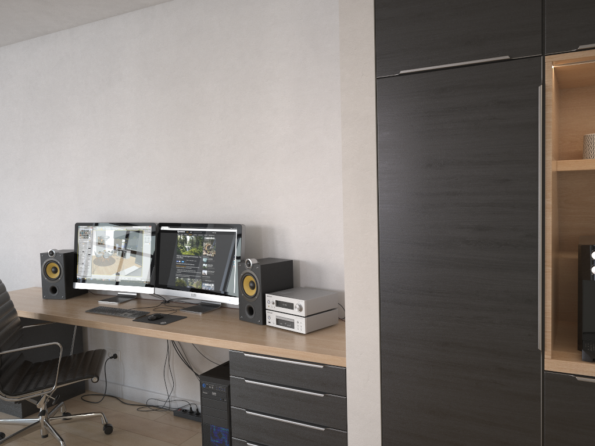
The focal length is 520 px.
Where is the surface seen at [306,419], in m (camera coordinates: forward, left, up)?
(2.30, -0.04, -0.88)

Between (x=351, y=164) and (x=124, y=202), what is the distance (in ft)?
6.82

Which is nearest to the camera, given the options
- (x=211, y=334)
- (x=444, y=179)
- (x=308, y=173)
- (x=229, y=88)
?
(x=444, y=179)

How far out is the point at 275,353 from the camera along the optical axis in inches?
93.1

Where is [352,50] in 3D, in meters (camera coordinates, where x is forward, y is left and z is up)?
(2.08, -0.22, 0.70)

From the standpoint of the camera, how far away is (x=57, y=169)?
394cm

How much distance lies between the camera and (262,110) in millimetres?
3012

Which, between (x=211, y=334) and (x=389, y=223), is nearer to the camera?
(x=389, y=223)

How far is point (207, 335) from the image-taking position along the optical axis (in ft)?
8.48

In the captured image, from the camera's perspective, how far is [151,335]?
8.99 ft

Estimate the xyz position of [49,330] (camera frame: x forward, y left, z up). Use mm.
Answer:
(3601, 1732, -753)

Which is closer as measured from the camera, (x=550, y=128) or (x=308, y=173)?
(x=550, y=128)

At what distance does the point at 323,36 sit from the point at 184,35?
991 millimetres

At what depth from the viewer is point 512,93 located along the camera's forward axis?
5.93 feet

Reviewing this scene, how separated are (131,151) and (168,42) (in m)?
0.78

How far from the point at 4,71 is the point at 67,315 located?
7.59 feet

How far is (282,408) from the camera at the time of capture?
236cm

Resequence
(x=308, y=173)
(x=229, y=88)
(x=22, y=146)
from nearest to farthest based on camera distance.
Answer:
(x=308, y=173), (x=229, y=88), (x=22, y=146)

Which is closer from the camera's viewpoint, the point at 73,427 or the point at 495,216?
the point at 495,216

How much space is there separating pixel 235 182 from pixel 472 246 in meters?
1.64

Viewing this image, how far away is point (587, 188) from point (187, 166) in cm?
225

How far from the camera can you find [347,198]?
2.13 meters

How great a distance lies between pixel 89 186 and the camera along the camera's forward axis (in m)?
3.78
